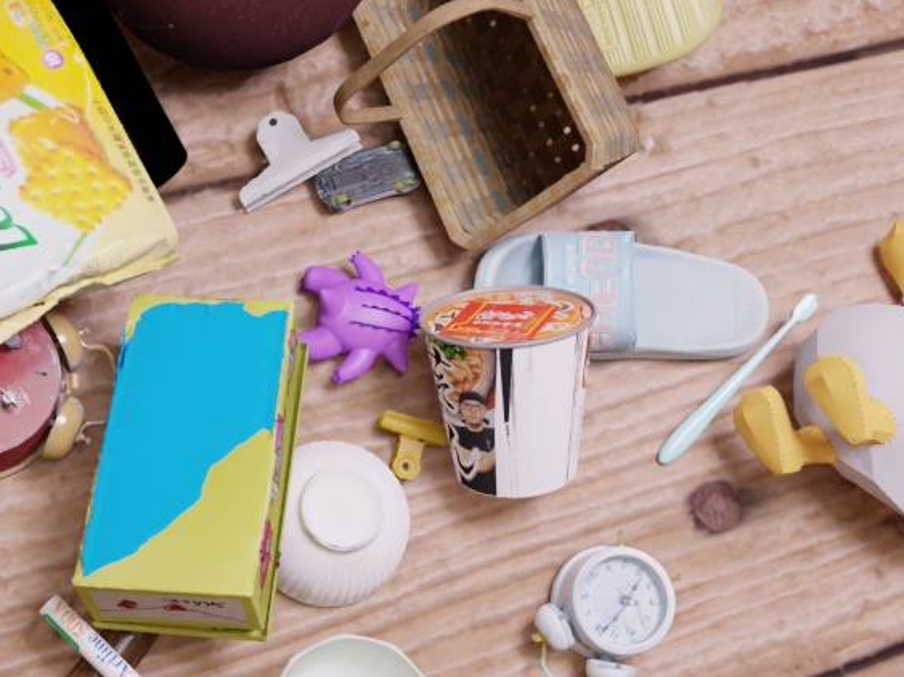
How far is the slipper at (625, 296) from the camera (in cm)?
112.5
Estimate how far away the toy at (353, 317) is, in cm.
108.1
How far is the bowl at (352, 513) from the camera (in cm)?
102.5
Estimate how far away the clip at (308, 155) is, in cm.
111.3
